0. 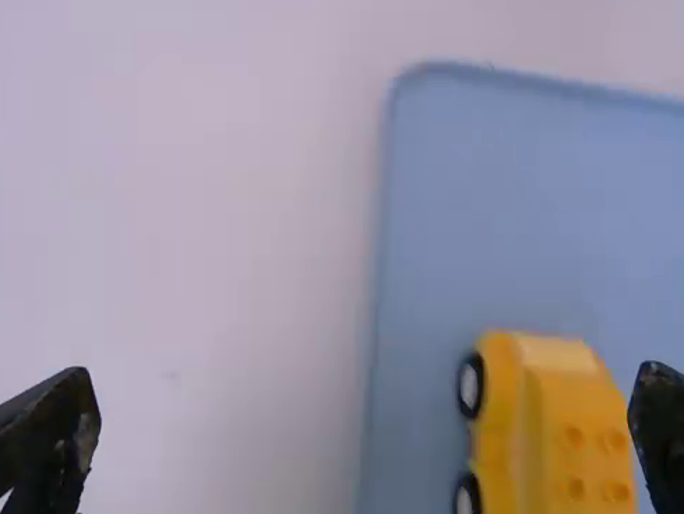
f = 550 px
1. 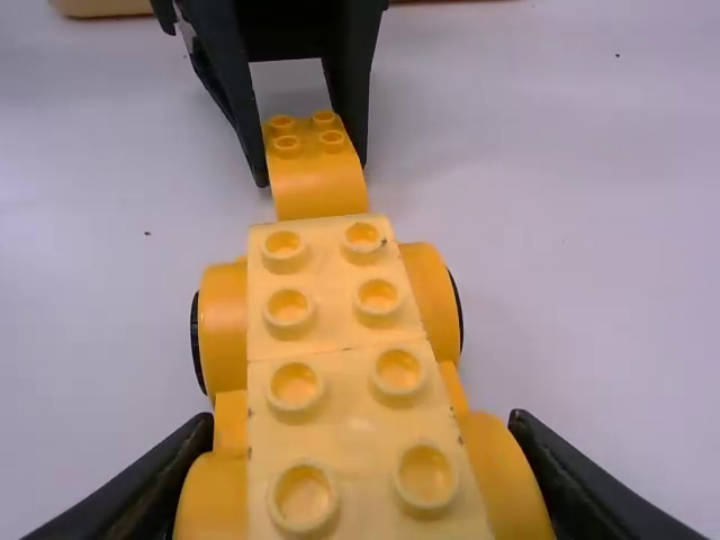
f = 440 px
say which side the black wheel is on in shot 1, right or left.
left

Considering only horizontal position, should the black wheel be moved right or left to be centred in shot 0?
left

